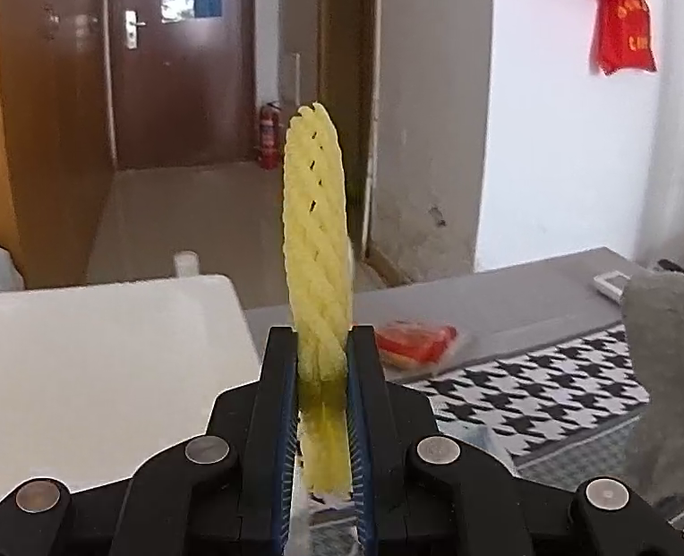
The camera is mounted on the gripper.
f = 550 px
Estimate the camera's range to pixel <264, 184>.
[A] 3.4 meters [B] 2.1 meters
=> [A] 3.4 meters
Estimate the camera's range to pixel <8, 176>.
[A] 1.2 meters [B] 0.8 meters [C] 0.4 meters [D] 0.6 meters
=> [A] 1.2 meters
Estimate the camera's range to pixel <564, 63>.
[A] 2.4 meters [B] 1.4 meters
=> [B] 1.4 meters
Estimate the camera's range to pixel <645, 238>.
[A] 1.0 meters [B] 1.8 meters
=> [B] 1.8 meters
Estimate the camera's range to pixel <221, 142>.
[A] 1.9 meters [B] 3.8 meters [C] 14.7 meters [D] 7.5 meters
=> [B] 3.8 meters
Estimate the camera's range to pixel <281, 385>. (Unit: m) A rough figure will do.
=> 0.1 meters
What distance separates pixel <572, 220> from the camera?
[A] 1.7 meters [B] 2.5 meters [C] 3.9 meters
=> [A] 1.7 meters
